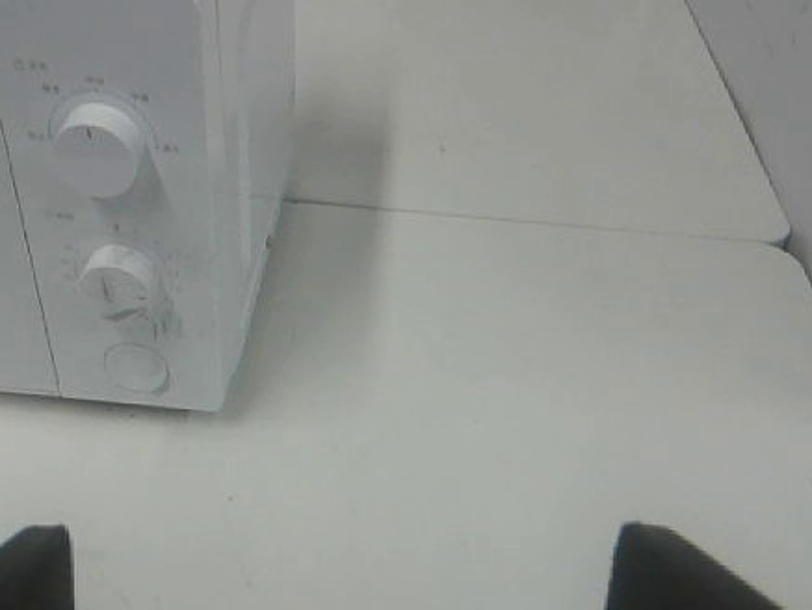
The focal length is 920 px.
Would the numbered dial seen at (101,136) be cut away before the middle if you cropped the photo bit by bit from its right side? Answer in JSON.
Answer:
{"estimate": "no"}
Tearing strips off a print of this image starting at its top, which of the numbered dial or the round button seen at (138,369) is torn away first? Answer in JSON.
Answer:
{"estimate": "the numbered dial"}
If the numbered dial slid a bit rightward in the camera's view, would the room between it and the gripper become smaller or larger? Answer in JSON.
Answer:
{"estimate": "smaller"}
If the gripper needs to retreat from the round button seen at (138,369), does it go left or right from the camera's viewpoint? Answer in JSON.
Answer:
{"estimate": "right"}
